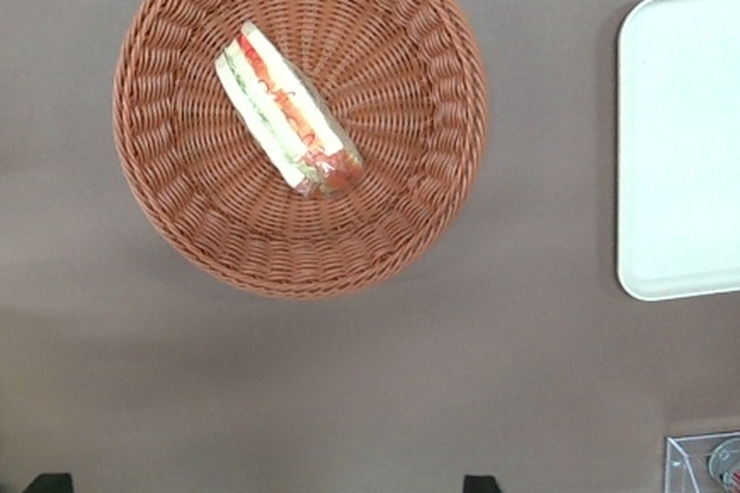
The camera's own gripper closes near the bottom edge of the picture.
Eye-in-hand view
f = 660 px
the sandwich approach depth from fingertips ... 32.9 centimetres
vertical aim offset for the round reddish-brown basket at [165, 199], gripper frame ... up: 4.9 centimetres
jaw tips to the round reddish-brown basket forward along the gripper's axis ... 40.1 centimetres
